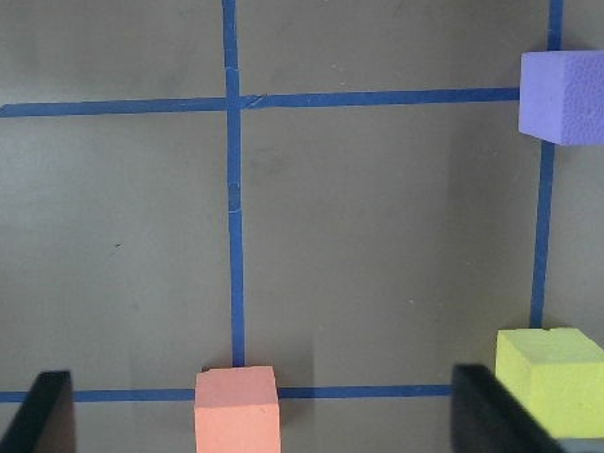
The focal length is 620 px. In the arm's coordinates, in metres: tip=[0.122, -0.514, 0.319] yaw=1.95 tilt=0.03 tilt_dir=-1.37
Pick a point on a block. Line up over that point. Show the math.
Block: pixel (555, 370)
Going straight down, the gripper lands at: (240, 188)
Gap right in the image ≈ 0.218 m
Gap up in the image ≈ -0.125 m
Image right, in the arm's axes = (cos(yaw), sin(yaw)) = (cos(1.95), sin(1.95)) = (-0.370, 0.929)
Image up, in the arm's axes = (-sin(yaw), cos(yaw)) = (-0.929, -0.370)
Move = gap right · image right + gap up · image up = 0.218 · (-0.370, 0.929) + (-0.125) · (-0.929, -0.370) = (0.035, 0.249) m
Goal = tip + move = (0.122, -0.514) + (0.035, 0.249) = (0.157, -0.265) m
Length of the move = √(0.035² + 0.249²) = 0.251 m
Lined up to begin with (within 0.02 m)? 0.251 ≥ 0.02, so no
